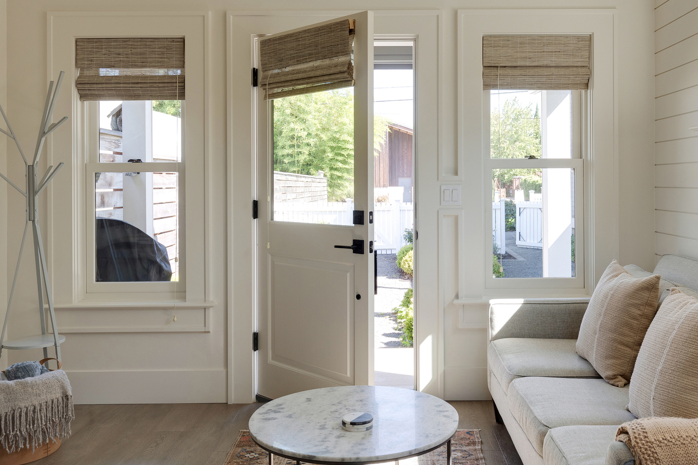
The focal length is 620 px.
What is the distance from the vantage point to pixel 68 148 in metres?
3.53

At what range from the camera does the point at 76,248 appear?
3590 mm

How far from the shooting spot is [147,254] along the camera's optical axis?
12.1 feet

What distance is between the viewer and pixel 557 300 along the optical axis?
10.5ft

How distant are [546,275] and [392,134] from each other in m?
3.49

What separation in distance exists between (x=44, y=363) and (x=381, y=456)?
219cm

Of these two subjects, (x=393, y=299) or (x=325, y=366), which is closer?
(x=325, y=366)

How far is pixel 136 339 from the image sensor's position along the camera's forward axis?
11.9 ft

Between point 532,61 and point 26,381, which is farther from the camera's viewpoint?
point 532,61

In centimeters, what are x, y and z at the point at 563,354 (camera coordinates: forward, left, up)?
(286, -99, -55)

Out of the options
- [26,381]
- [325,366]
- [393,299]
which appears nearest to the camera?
[26,381]

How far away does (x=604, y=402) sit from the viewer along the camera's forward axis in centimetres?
231

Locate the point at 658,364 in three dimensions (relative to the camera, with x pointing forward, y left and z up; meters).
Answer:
(2.02, -1.00, -0.42)

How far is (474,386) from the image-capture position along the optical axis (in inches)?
142

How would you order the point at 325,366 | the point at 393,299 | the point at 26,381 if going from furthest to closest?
the point at 393,299 → the point at 325,366 → the point at 26,381

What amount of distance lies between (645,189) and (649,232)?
9.8 inches

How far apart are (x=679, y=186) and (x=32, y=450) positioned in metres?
3.40

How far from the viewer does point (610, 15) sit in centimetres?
344

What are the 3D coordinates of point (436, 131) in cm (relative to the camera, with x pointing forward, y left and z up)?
(349, -50, 58)

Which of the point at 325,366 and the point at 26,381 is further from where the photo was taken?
the point at 325,366

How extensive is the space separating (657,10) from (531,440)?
2.54m

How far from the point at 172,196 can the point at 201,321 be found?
0.76 meters

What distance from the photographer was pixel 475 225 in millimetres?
3531
